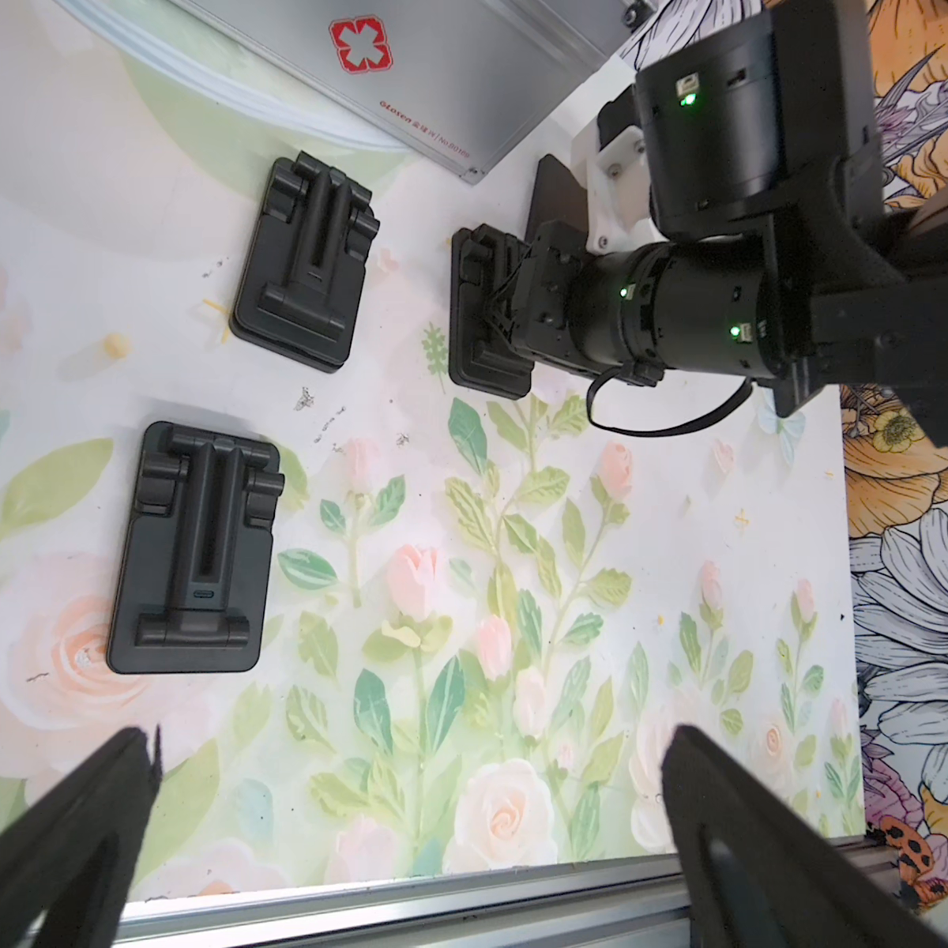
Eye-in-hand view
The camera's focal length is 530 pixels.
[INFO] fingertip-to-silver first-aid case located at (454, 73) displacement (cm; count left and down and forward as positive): -2.6, -13.9, +33.8
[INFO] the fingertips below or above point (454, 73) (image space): below
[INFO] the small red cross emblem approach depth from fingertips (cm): 32.7
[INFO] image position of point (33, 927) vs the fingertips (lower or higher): lower
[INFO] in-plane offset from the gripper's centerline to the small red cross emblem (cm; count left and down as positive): +3.2, -15.6
